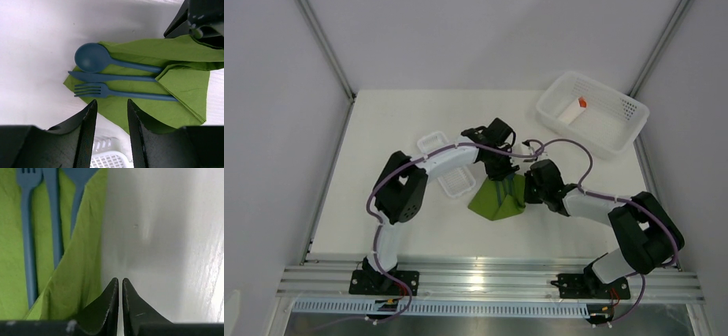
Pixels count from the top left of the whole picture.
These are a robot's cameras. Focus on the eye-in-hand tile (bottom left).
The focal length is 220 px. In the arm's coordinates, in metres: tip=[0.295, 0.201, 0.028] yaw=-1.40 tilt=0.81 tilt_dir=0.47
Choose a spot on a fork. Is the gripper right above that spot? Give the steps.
Fork: at (25, 188)
Spot straight below the gripper: (125, 277)
Gap right in the picture ≈ -0.074 m
Gap up in the picture ≈ 0.065 m
Picture right, in the arm's axes = (cos(yaw), sin(yaw)) = (cos(-1.40), sin(-1.40)) = (0.170, -0.985)
Picture up, in the arm's axes = (-sin(yaw), cos(yaw)) = (0.985, 0.170)
Move = gap right × picture right + gap up × picture up = -0.074 × (0.170, -0.985) + 0.065 × (0.985, 0.170) = (0.051, 0.084) m
Goal = tip + move = (0.295, 0.201) + (0.051, 0.084) = (0.346, 0.285) m
Length of the move = √(0.051² + 0.084²) = 0.098 m
Lined up (within 0.02 m)? 0.098 ≥ 0.02, so no
